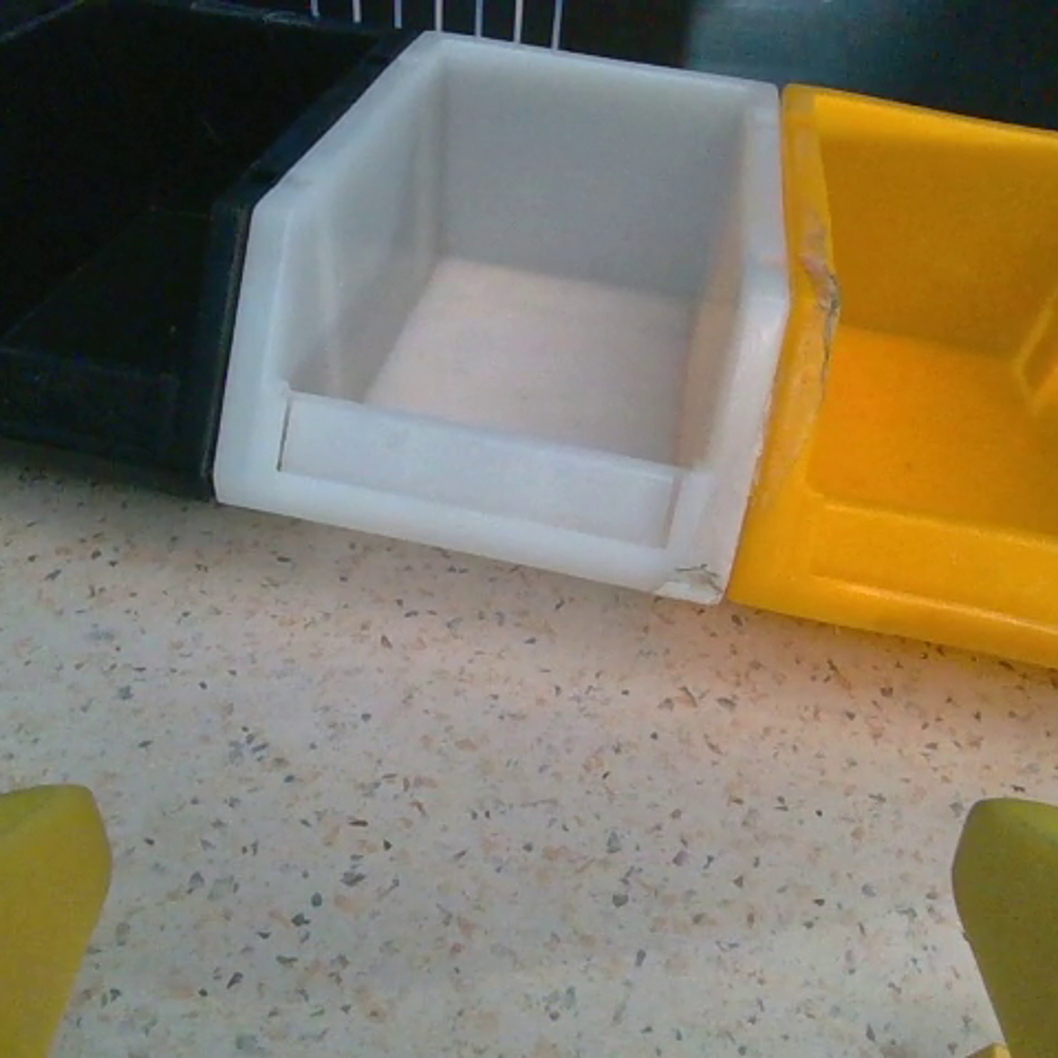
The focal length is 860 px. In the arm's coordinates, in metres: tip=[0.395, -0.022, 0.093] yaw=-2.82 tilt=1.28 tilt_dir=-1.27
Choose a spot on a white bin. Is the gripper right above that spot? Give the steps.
White bin: pixel (512, 307)
Spot straight below the gripper: (485, 1054)
Gap right in the image ≈ -0.002 m
Gap up in the image ≈ 0.236 m
Image right, in the arm's axes = (cos(yaw), sin(yaw)) = (cos(-2.82), sin(-2.82)) = (-0.949, -0.316)
Image up, in the arm's axes = (-sin(yaw), cos(yaw)) = (0.316, -0.949)
Move = gap right × image right + gap up × image up = -0.002 × (-0.949, -0.316) + 0.236 × (0.316, -0.949) = (0.076, -0.223) m
New position = tip + move = (0.395, -0.022) + (0.076, -0.223) = (0.471, -0.245) m
Distance to move = √(0.076² + (-0.223)²) = 0.236 m
Lined up (within 0.02 m)? 0.236 ≥ 0.02, so no
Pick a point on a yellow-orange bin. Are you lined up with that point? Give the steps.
Yellow-orange bin: pixel (988, 474)
Spot straight below the gripper: (485, 1054)
Gap right in the image ≈ 0.149 m
Gap up in the image ≈ 0.162 m
Image right, in the arm's axes = (cos(yaw), sin(yaw)) = (cos(-2.82), sin(-2.82)) = (-0.949, -0.316)
Image up, in the arm's axes = (-sin(yaw), cos(yaw)) = (0.316, -0.949)
Move = gap right × image right + gap up × image up = 0.149 × (-0.949, -0.316) + 0.162 × (0.316, -0.949) = (-0.090, -0.201) m
New position = tip + move = (0.395, -0.022) + (-0.090, -0.201) = (0.305, -0.223) m
Distance to move = √((-0.090)² + (-0.201)²) = 0.220 m
Lined up (within 0.02 m)? 0.220 ≥ 0.02, so no
